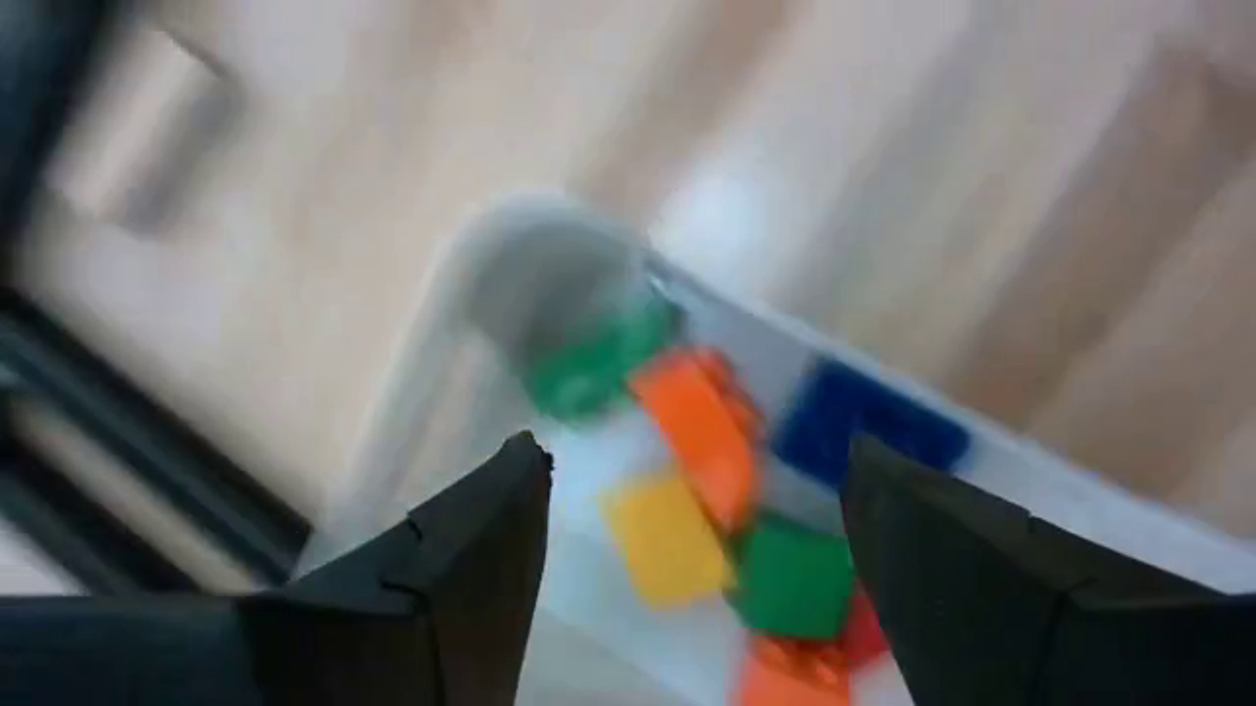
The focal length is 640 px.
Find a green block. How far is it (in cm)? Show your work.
Position in the image: (795, 567)
Edge pixels: (738, 566), (850, 594)
Size in the image = √((850 - 738)² + (594 - 566)²) = 115 px
True size ≈ 3.2 cm
Depth = focal length × true size / size in the image = 640 × 3.2 / 115 = 17.8 cm
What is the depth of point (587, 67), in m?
0.21
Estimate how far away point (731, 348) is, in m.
0.20
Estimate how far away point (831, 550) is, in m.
0.18
